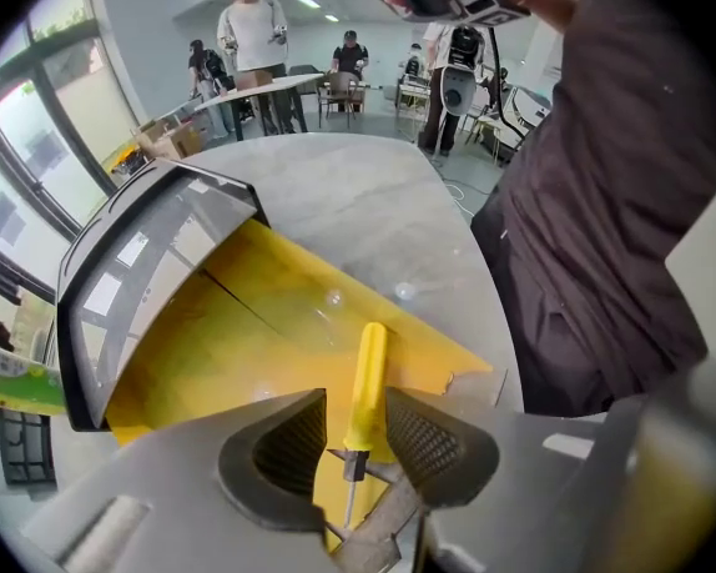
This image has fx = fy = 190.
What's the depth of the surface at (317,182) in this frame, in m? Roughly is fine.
0.24 m
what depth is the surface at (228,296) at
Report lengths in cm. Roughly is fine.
16 cm
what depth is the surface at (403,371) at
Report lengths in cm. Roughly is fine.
14 cm
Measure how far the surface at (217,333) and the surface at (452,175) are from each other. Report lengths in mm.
2072 mm
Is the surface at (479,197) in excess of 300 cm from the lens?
Nope
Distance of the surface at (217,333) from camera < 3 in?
Nope
